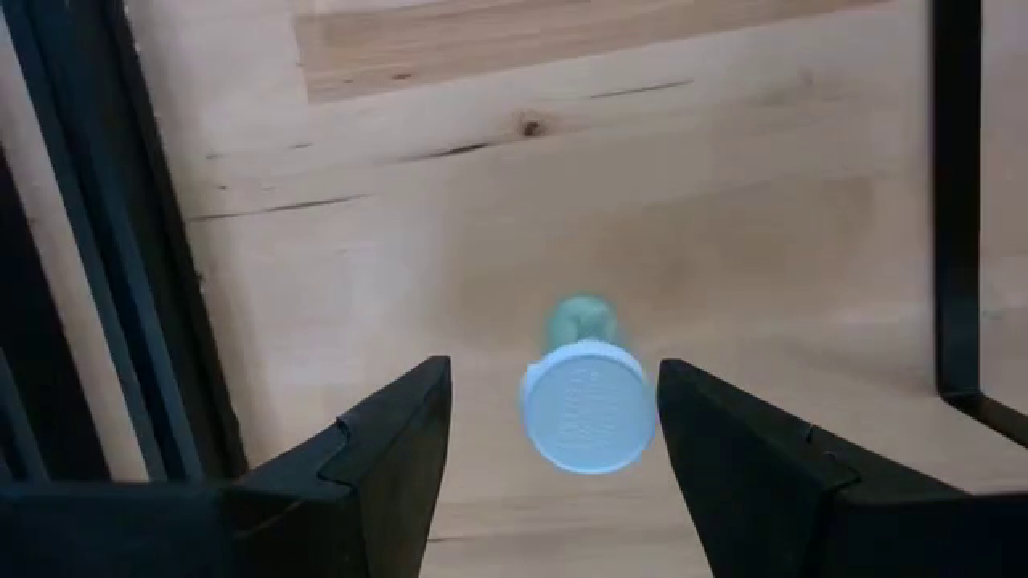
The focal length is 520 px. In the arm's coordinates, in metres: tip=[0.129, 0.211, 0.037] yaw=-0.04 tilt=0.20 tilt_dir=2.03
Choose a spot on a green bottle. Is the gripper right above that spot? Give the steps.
Green bottle: pixel (583, 387)
Spot straight below the gripper: (565, 383)
Gap right in the image ~ 0.004 m
Gap up in the image ~ 0.002 m
Image right, in the arm's axes = (cos(yaw), sin(yaw)) = (cos(-0.04), sin(-0.04)) = (0.999, -0.040)
Image up, in the arm's axes = (-sin(yaw), cos(yaw)) = (0.040, 0.999)
Move = gap right * image right + gap up * image up = 0.004 * (0.999, -0.040) + 0.002 * (0.040, 0.999) = (0.004, 0.002) m
Target = tip + move = (0.129, 0.211) + (0.004, 0.002) = (0.133, 0.213) m
Distance to move = sqrt(0.004**2 + 0.002**2) = 0.004 m
Lined up (within 0.02 m)? 0.004 < 0.02, so yes
